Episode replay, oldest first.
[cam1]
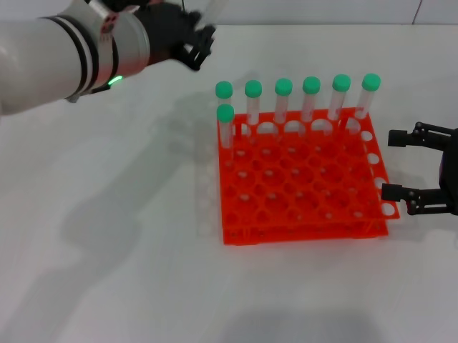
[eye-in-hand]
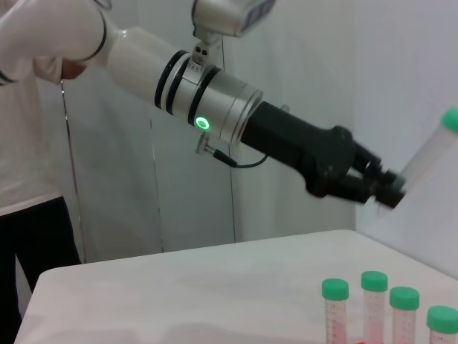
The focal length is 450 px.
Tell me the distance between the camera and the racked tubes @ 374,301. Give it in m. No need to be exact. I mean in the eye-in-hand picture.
Approximately 0.39 meters.

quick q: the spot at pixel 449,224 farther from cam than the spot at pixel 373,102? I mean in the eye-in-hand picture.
no

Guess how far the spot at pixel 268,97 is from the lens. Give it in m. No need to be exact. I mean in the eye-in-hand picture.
1.55 meters.

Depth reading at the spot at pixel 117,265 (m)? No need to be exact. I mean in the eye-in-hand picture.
I'd say 0.78 meters.

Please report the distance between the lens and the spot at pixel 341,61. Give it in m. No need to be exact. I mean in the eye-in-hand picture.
Close to 1.05 meters.

